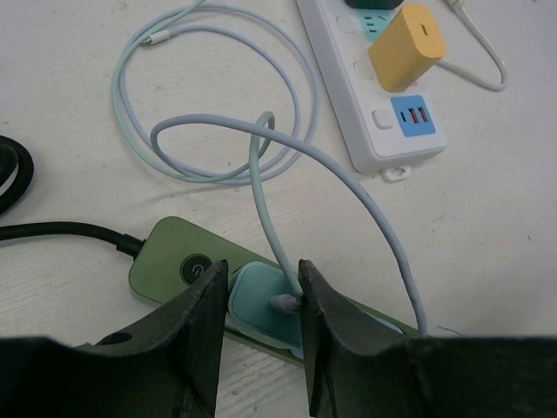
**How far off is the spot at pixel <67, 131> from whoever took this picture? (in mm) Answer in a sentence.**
It's about 199mm away.

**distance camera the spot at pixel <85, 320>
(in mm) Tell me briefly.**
About 178mm.

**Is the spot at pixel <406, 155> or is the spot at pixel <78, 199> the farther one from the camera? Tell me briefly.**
The spot at pixel <406, 155>, by depth.

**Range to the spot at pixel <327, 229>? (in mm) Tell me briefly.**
243mm.

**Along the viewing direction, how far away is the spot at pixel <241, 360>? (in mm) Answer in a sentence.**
I'd estimate 200mm.

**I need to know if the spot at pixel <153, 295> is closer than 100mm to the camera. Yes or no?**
No

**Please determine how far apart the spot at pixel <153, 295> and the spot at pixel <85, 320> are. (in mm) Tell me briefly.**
Straight line: 44mm.

